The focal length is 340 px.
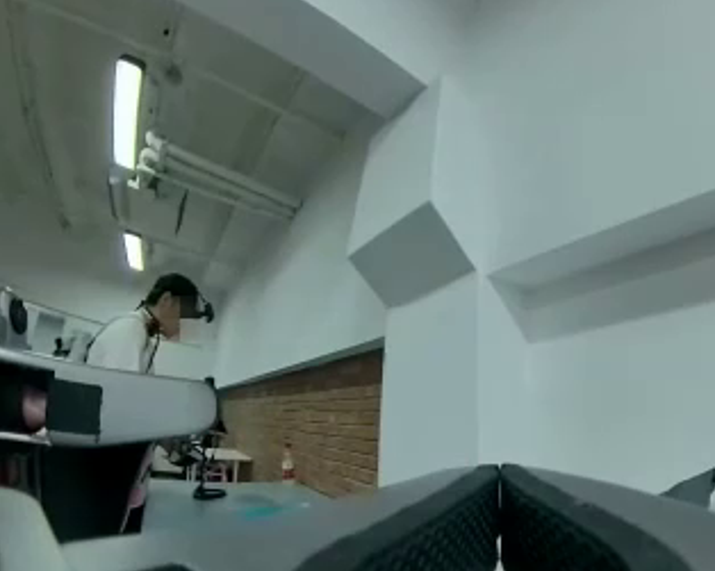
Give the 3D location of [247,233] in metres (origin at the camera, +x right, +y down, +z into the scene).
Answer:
(-1.256, -0.582, 4.132)

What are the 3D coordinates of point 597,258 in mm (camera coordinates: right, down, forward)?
(503, -67, 613)

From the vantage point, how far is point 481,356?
0.688 m

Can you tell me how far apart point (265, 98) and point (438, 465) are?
8.210 feet

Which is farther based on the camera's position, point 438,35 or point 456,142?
point 438,35

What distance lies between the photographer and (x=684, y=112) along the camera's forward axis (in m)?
0.407

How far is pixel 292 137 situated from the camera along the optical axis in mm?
2682

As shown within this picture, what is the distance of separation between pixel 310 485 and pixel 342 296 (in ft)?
3.338

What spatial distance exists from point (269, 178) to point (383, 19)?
90.53 inches

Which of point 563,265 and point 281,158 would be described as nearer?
point 563,265

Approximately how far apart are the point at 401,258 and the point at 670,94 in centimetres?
73.9

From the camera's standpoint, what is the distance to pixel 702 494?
0.264 metres

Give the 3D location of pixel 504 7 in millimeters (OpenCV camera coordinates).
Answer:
(495, -1175, 1139)

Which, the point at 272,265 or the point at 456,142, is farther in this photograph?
the point at 272,265

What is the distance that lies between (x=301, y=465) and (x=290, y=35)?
195.7cm

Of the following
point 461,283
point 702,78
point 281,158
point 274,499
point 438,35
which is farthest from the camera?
point 281,158

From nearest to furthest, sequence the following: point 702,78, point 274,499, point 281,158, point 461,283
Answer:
point 702,78, point 461,283, point 274,499, point 281,158

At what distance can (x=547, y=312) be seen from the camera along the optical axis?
752 mm

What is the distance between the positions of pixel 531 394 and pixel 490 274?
313 mm

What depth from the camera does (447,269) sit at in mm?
829

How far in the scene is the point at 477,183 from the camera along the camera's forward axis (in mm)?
861

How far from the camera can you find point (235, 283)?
5.253 m

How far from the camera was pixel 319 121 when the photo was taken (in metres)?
2.486
